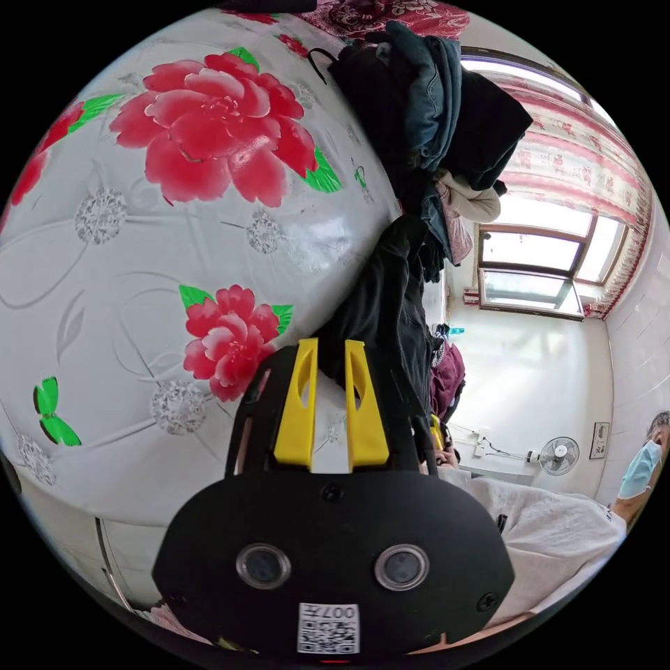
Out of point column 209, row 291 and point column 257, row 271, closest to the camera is point column 209, row 291.
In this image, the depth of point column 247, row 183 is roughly 12 cm.
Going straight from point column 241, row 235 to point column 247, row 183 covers 5 cm.
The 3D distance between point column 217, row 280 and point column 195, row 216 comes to 5 cm.
